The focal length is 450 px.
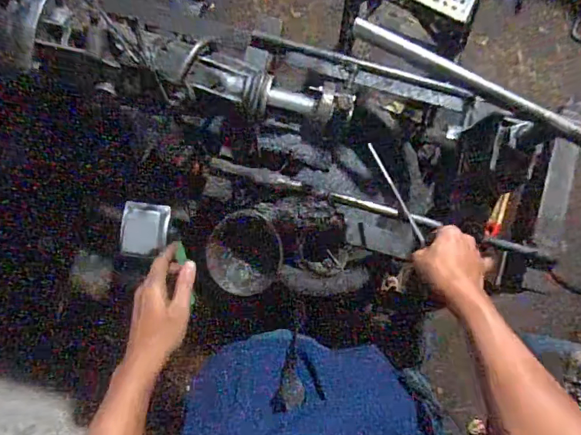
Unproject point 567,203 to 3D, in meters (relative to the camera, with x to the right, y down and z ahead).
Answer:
(0.399, -0.020, 0.644)

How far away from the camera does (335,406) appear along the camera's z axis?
17.24 inches

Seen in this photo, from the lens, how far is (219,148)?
65.3cm

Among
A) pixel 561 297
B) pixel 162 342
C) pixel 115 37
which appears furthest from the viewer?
pixel 561 297

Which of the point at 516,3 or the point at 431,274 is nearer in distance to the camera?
the point at 431,274

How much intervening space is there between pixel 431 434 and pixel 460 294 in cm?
14.3

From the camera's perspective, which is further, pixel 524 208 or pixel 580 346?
pixel 524 208

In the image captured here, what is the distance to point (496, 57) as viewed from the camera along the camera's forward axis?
141.2cm

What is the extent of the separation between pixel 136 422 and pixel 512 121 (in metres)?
0.532

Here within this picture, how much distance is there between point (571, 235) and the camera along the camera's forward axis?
0.639 metres

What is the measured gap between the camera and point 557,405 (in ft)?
1.218

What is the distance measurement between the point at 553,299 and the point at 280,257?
1.322ft

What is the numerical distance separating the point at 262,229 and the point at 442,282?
28.9 centimetres

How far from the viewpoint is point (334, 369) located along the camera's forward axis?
505mm

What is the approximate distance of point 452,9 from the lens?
2.835 ft

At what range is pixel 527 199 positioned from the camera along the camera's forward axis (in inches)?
26.88

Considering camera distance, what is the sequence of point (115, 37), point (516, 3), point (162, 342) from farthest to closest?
point (516, 3) → point (115, 37) → point (162, 342)

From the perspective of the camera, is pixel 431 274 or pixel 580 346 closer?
pixel 431 274

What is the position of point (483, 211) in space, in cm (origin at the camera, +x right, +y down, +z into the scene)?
(31.1, -1.0, 72.0)

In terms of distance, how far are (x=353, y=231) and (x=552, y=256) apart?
0.291 meters

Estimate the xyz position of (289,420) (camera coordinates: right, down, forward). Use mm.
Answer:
(-1, 190, 419)

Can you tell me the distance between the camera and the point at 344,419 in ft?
1.375

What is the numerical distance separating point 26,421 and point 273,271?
74.2 centimetres
